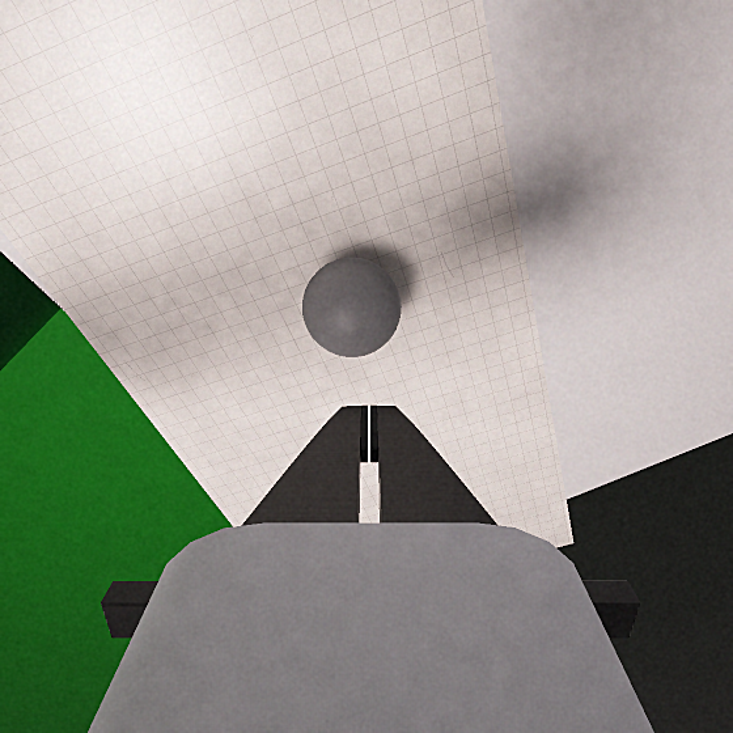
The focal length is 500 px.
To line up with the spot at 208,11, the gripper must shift left.
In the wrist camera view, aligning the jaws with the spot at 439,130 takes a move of 1 inch to the right and 3 inches up.
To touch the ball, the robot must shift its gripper 0 inches to the left, 0 inches up and 4 inches forward.
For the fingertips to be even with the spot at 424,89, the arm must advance 6 inches.
